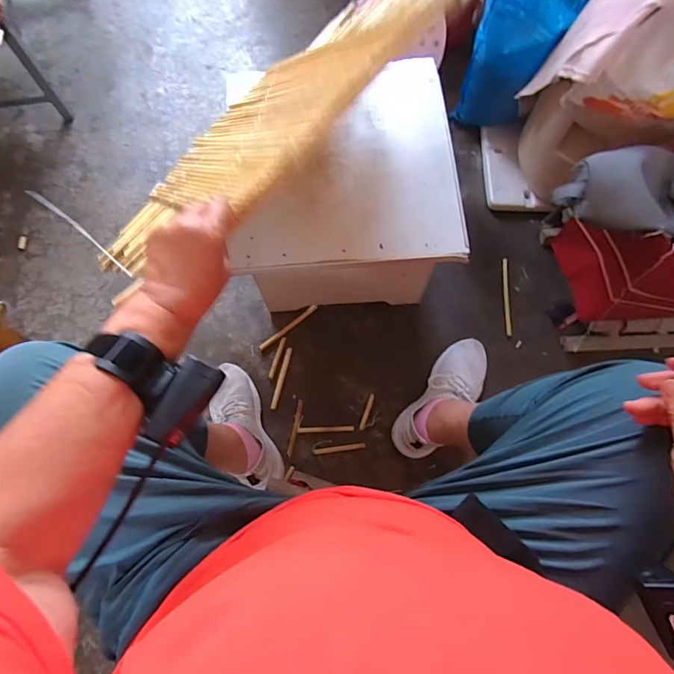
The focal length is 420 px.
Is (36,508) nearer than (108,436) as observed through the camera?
Yes

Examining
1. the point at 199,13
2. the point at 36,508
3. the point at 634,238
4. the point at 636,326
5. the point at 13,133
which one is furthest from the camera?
the point at 199,13

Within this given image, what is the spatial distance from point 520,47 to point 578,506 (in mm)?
782

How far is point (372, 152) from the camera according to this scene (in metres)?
0.752

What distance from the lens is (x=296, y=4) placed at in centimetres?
123.0

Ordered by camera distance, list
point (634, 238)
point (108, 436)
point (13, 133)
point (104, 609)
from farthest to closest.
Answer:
point (13, 133) > point (634, 238) > point (104, 609) > point (108, 436)

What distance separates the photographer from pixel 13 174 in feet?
3.597

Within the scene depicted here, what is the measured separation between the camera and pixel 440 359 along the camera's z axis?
85.6 cm

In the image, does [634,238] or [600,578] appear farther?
[634,238]

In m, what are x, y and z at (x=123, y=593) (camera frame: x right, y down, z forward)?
(-0.197, 0.236, 0.387)

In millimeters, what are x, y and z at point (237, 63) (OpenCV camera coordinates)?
(-278, -759, 1154)

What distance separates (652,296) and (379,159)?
0.477m

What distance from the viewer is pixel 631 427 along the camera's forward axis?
395 millimetres

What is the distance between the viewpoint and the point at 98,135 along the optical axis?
1092 millimetres

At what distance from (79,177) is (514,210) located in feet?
3.493

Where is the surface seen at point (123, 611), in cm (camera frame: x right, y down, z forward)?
(-19.5, 24.9, 38.2)

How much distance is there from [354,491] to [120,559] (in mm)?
234

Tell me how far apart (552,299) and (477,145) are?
43.1cm

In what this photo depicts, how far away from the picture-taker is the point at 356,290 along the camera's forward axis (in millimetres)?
874

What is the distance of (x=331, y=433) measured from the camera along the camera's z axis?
2.771 ft

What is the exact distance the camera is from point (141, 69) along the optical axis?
3.772 feet

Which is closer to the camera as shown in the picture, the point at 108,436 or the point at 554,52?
the point at 108,436

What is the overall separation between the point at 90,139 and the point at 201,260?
102.8 cm
